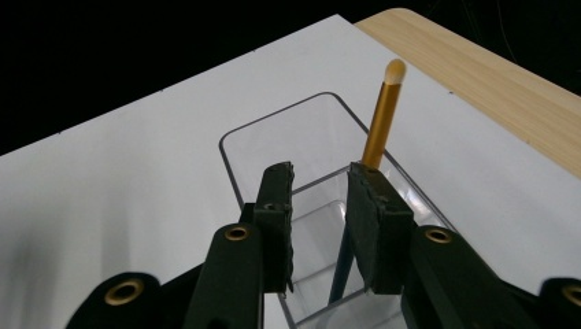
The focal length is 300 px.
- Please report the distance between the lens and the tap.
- I can't tell, because I don't see any tap.
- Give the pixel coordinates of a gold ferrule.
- (380, 124)
